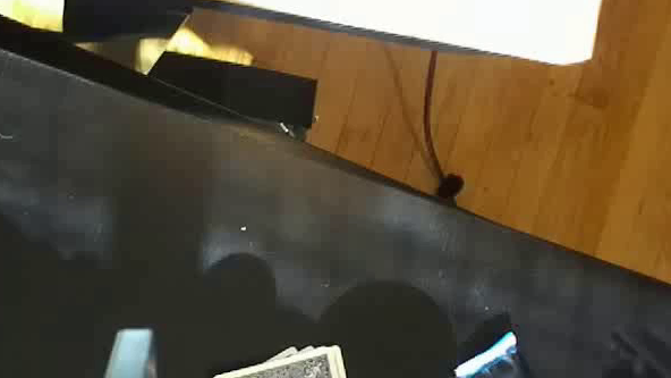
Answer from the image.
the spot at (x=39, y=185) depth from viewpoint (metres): 0.52
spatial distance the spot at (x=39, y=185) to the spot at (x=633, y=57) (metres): 1.25
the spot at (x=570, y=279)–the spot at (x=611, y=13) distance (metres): 1.00
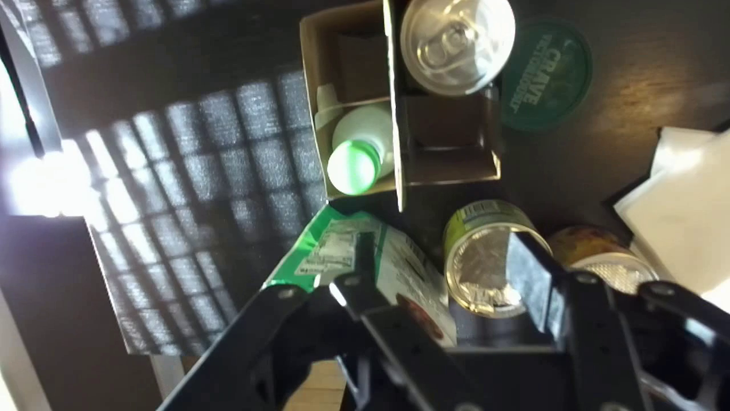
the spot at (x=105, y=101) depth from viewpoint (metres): 0.39
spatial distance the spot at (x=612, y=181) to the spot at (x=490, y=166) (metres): 0.11
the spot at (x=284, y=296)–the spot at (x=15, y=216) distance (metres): 0.97
